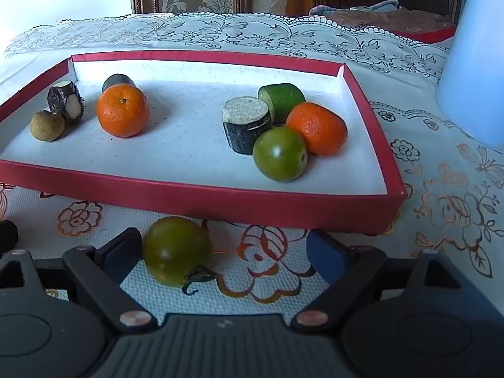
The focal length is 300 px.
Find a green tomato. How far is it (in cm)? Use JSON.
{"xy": [177, 250], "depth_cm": 12.9}
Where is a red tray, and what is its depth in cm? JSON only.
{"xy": [192, 195], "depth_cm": 15.3}
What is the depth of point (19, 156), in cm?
22.0
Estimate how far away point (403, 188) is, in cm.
14.3
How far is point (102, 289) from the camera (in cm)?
6.6
